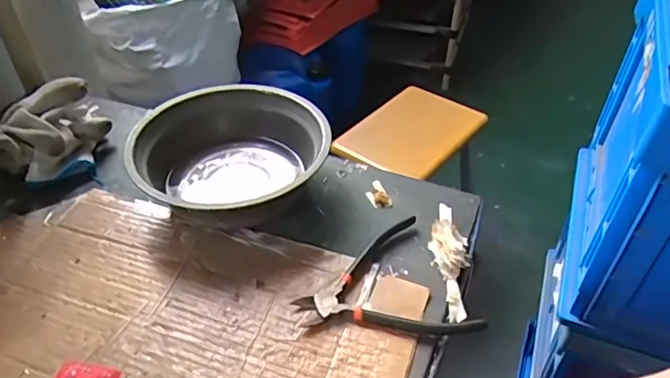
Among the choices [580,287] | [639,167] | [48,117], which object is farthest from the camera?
[580,287]

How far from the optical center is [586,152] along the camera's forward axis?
857 millimetres

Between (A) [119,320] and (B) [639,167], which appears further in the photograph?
(B) [639,167]

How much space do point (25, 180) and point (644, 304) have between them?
0.66 m

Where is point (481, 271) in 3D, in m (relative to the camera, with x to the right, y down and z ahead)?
(0.402, 0.226, 1.461)

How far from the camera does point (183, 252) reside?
48.3cm

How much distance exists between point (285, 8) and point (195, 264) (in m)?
1.16

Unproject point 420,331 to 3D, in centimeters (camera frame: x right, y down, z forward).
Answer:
(6.7, 11.2, 41.9)

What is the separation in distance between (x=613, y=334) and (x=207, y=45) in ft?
2.67

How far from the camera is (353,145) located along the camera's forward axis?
54.05 inches

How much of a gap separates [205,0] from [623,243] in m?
0.81

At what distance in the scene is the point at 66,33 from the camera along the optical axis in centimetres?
82.4

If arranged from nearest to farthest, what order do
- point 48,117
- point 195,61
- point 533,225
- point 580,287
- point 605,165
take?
point 48,117, point 580,287, point 605,165, point 195,61, point 533,225

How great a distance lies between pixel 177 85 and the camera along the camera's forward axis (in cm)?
101.5

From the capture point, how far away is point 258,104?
572 mm

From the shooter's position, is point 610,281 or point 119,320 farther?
point 610,281

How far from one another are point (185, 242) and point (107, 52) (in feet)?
2.08

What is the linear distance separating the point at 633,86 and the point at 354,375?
0.53 meters

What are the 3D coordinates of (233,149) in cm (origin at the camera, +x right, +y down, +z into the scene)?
(-10.9, -4.2, 57.0)

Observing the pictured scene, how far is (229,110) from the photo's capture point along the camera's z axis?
0.57 metres

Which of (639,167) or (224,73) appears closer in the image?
(639,167)

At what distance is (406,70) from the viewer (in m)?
2.13

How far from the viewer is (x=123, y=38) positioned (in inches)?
37.92
